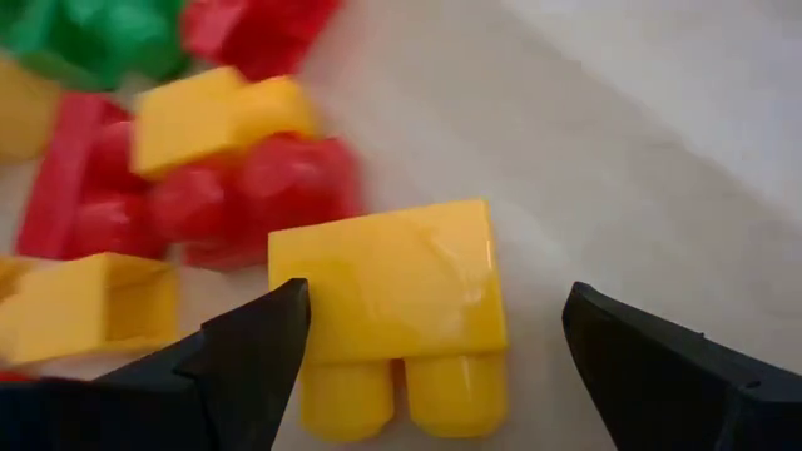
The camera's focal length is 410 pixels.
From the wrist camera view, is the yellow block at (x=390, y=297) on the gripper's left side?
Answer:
Yep.
